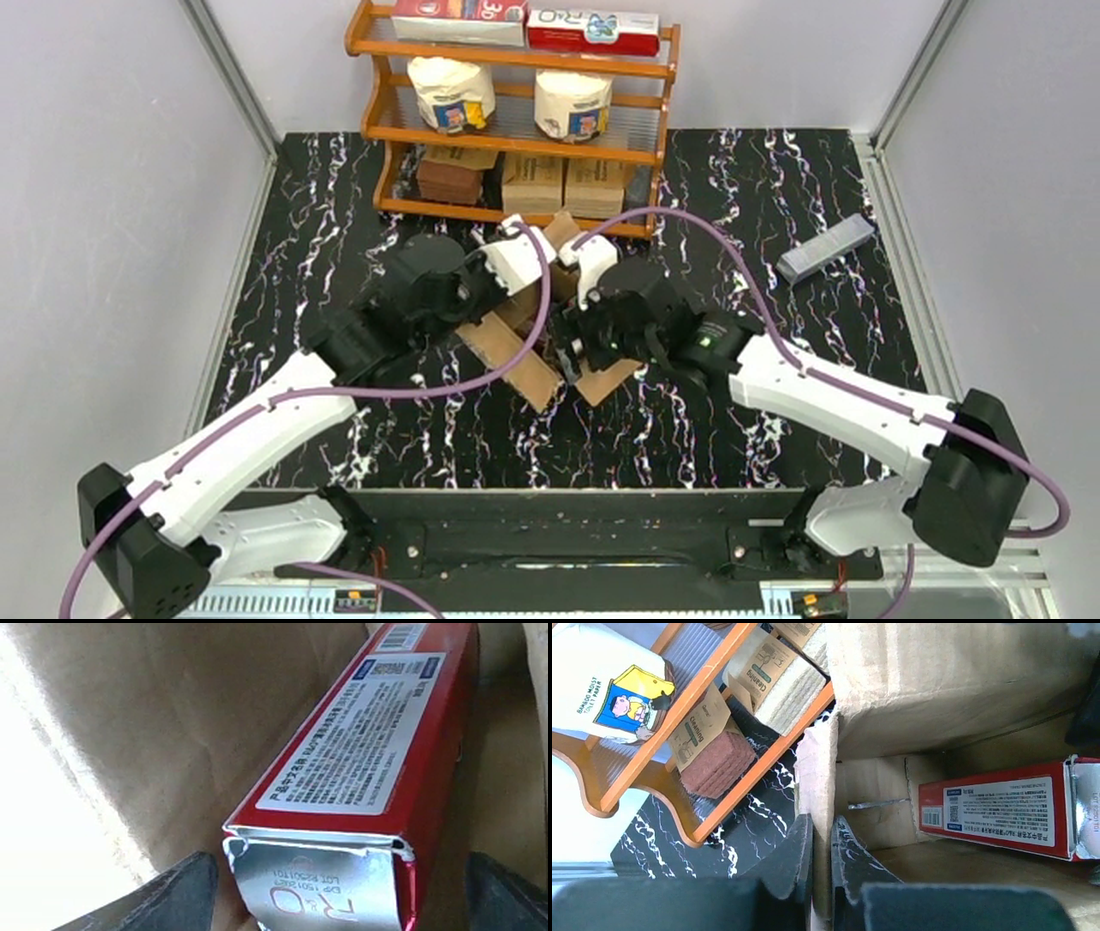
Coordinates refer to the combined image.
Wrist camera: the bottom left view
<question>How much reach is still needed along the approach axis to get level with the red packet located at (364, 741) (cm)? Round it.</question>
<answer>The red packet located at (364, 741) is 4 centimetres ahead.</answer>
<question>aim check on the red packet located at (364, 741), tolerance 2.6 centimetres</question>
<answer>yep</answer>
